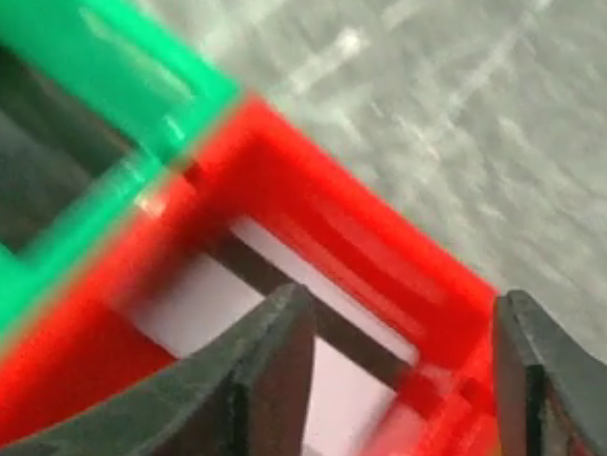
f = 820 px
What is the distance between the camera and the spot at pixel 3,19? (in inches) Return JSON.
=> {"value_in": 12.2}
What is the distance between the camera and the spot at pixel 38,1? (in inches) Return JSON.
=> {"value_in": 11.2}
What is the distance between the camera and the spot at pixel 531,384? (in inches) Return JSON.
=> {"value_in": 3.7}
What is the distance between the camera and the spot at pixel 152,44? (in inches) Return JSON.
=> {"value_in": 10.3}
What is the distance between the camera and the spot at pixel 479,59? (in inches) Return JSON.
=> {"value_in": 15.4}
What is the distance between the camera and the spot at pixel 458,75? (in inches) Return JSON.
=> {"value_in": 15.2}
